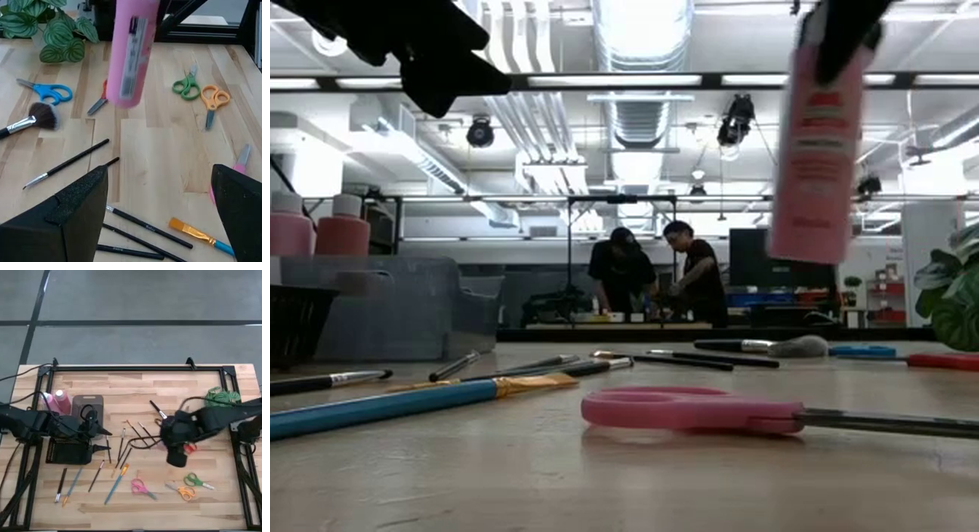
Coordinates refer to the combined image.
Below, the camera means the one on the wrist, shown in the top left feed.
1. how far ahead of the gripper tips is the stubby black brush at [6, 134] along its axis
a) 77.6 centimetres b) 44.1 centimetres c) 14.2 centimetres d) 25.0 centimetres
d)
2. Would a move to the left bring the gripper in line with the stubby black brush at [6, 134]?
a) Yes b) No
a)
